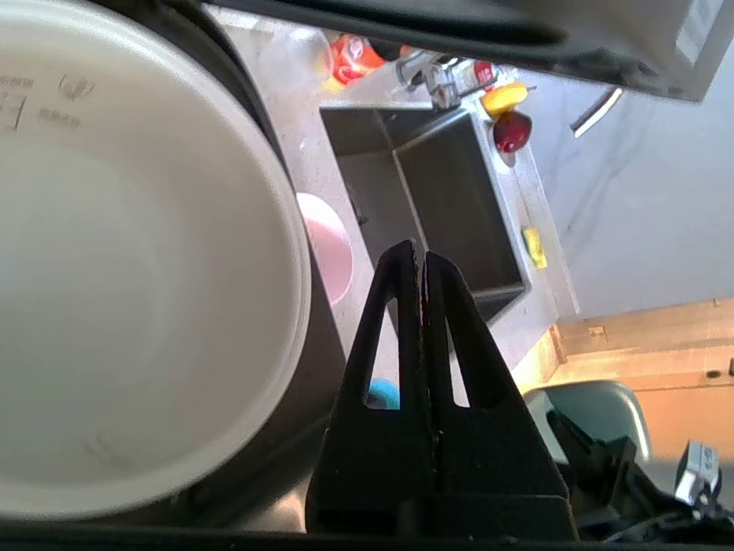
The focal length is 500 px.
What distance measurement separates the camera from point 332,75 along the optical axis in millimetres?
708

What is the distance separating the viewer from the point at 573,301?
1.13m

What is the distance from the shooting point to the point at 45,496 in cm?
19.3

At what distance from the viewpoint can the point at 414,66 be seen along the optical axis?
0.85 m

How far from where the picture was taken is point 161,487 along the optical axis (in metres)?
0.22

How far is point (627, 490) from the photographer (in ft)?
1.58

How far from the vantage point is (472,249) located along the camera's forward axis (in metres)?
1.00

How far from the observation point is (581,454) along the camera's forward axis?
0.52 m

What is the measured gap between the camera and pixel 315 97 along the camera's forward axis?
0.69m
